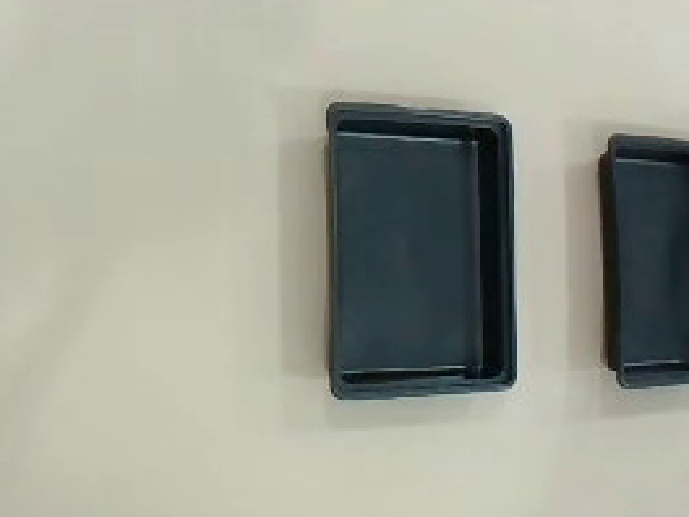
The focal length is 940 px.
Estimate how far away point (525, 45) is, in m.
0.65
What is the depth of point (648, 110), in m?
0.69
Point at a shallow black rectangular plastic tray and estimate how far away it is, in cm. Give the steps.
Position in the image: (421, 178)
Endpoints: (331, 252), (514, 250)
Apparent size = sqrt((514 - 331)^2 + (252 - 250)^2) = 183 px
Physical size: about 12.9 cm
Depth = focal length * physical size / apparent size = 940 * 12.9 / 183 = 66.3 cm
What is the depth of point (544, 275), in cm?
67.1
